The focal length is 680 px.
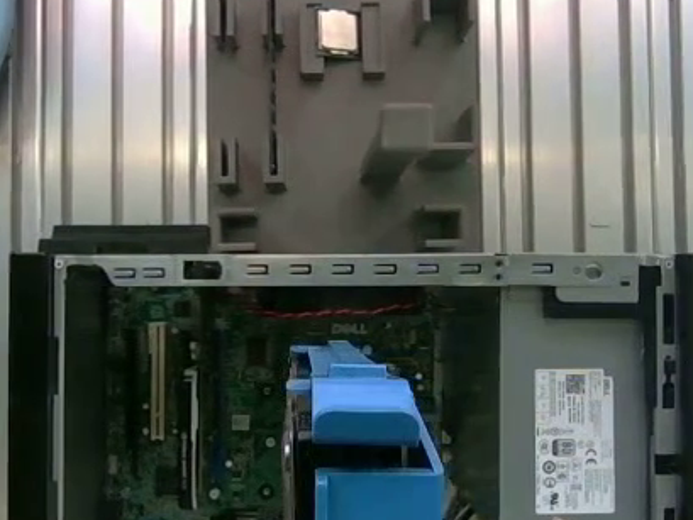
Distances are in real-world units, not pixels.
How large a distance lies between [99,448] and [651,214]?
0.45 metres

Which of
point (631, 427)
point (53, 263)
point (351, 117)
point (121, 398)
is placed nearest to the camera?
point (53, 263)

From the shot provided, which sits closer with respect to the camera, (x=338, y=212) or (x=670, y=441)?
(x=670, y=441)

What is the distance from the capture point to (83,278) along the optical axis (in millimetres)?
374

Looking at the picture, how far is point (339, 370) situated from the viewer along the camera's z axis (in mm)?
142

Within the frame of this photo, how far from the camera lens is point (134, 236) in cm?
37.2

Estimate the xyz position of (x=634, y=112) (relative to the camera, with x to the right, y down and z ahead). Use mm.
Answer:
(226, -116, 546)

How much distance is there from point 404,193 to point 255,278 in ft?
0.68

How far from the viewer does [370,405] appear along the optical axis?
11.4 cm

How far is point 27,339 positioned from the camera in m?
0.34

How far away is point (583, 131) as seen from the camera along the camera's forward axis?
0.54 m

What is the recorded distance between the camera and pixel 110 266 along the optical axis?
0.34 metres

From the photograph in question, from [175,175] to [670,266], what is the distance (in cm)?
34.8

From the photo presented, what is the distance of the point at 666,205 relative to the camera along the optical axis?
543mm

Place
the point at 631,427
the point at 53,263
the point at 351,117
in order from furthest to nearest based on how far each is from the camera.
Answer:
the point at 351,117, the point at 631,427, the point at 53,263

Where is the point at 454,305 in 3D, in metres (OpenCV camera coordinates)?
(0.076, 0.032, 0.477)

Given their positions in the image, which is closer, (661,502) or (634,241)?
(661,502)

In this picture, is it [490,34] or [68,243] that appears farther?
[490,34]

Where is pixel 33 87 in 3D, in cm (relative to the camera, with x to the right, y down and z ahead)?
(-24.7, -13.7, 51.7)

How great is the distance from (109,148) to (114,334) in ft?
0.48

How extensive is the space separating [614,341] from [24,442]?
31.6 centimetres

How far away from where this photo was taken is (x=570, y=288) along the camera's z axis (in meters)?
0.36

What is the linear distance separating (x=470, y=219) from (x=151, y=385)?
10.63 inches
